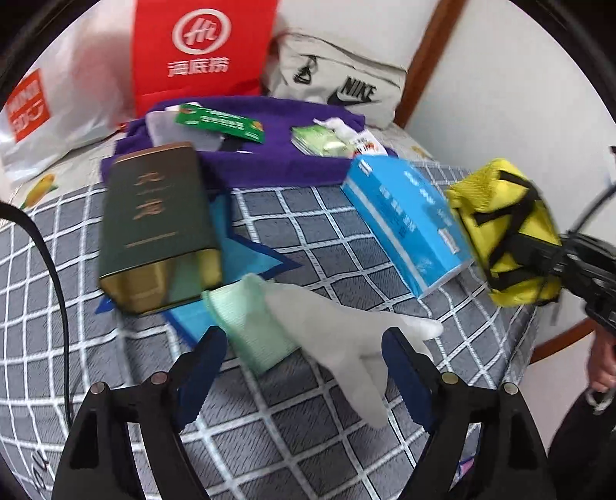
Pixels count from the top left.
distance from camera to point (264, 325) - 15.3 cm
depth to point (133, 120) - 26.7 cm
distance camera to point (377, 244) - 24.1 cm
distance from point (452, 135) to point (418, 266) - 60.8 cm
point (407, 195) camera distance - 20.9 cm
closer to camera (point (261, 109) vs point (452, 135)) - point (261, 109)
